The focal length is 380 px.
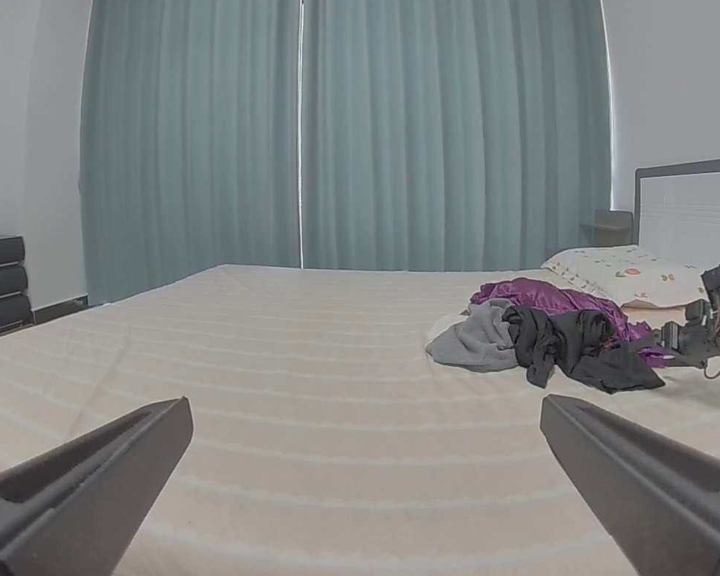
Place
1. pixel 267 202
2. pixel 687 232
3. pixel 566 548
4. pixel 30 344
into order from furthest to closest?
pixel 267 202
pixel 687 232
pixel 30 344
pixel 566 548

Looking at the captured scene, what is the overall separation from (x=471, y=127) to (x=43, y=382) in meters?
1.943

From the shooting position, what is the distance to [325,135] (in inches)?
75.06

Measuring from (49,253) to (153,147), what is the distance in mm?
1001

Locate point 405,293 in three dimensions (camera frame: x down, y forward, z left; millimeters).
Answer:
(20, 1304, -155)

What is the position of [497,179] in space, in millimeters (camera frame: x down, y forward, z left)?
(-544, 1835, -707)

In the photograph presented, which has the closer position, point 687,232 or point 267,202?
point 687,232

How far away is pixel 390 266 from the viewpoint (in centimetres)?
201.8

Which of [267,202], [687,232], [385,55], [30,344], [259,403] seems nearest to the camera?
[259,403]

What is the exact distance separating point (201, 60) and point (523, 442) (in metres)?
2.402

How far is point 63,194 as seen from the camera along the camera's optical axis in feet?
6.928

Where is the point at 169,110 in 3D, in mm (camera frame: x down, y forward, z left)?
(-1041, 2014, 1174)

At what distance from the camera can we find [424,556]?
33.3cm

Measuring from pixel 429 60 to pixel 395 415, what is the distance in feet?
5.938

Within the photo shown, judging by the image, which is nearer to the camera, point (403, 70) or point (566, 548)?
point (566, 548)

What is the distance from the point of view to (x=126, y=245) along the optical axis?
89.91 inches

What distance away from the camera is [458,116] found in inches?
70.17

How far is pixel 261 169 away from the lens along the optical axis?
2006 millimetres

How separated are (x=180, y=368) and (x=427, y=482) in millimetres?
508

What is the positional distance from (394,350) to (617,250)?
1192 millimetres

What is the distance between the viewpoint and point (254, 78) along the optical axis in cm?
188.8

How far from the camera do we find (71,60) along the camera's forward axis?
189.9 centimetres
